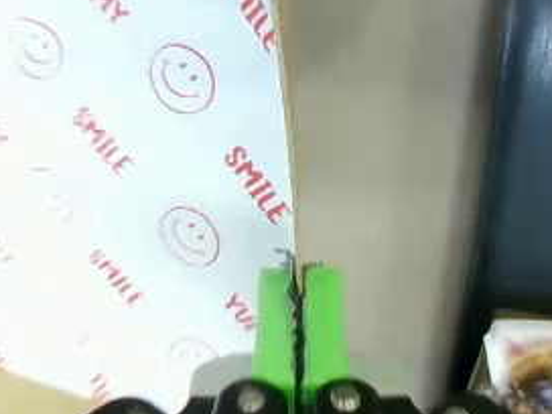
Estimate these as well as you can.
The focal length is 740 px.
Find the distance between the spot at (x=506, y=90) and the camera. Maybe 13.2 inches.
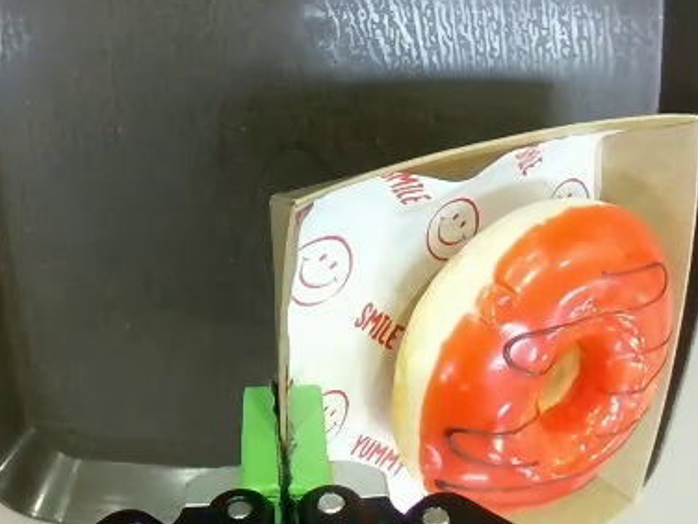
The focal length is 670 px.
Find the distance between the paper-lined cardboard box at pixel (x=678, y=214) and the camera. Maybe 7.1 inches.
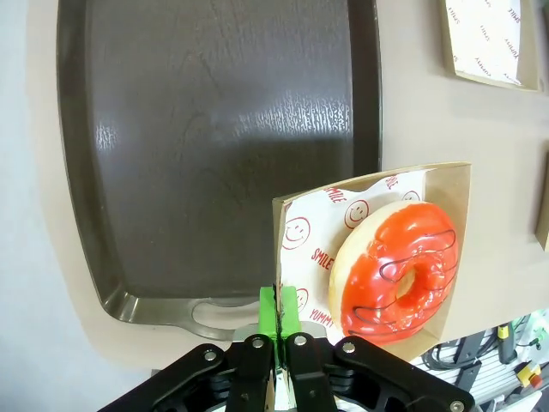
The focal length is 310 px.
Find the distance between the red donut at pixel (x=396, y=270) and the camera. Maybe 5.9 inches.
